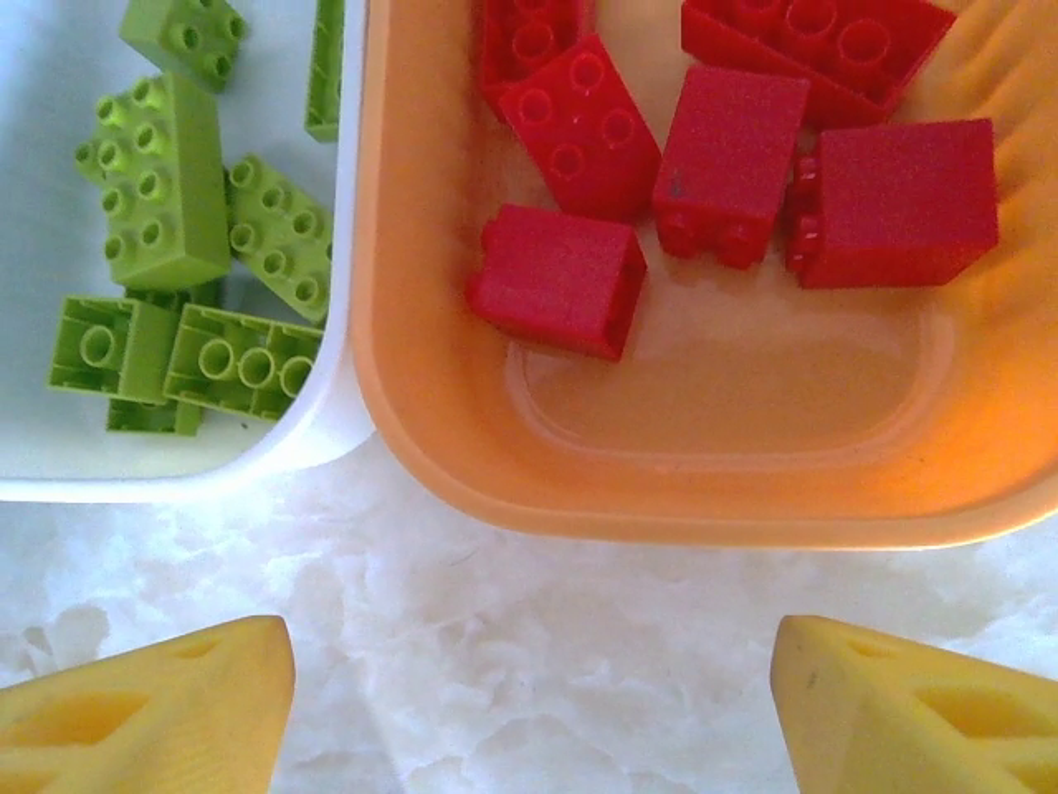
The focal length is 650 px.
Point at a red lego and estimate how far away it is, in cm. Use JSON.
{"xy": [559, 282], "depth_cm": 17.3}
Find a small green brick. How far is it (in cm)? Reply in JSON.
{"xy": [240, 364], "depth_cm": 20.6}
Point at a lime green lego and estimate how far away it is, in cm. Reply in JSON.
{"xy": [281, 235], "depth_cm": 21.2}
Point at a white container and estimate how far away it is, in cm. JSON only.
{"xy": [63, 57], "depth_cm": 25.0}
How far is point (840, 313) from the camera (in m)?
0.184
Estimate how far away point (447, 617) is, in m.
0.206
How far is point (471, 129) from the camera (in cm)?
20.6
